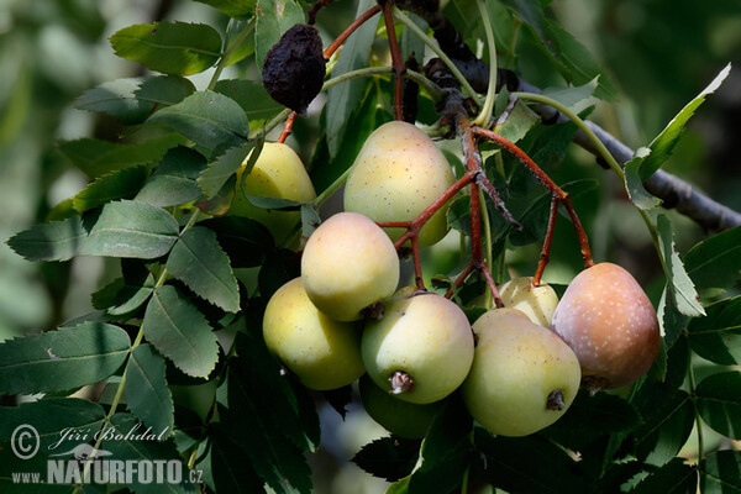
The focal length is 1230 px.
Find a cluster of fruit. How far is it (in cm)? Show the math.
Position in the image: (437, 330)
Edge pixels: (256, 167), (634, 378)
Size in pixels = sqrt((634 - 256)^2 + (378 - 167)^2) = 433 px
Physical size ≈ 9.8 cm
Depth = focal length * physical size / size in pixels = 1230 * 9.8 / 433 = 27.8 cm
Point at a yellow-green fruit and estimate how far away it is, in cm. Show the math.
Position in the image: (519, 376)
Edge pixels: (505, 313), (530, 432)
Size in pixels = sqrt((530 - 505)^2 + (432 - 313)^2) = 122 px
Physical size ≈ 2.7 cm
Depth = focal length * physical size / size in pixels = 1230 * 2.7 / 122 = 27.2 cm
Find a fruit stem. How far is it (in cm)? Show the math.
Position in the image: (547, 185)
Edge pixels: (481, 127), (593, 264)
Size in pixels = sqrt((593 - 481)^2 + (264 - 127)^2) = 177 px
Physical size ≈ 4.4 cm
Depth = focal length * physical size / size in pixels = 1230 * 4.4 / 177 = 30.6 cm
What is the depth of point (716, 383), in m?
0.321
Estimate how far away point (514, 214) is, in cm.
34.8
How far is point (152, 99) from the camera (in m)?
0.341
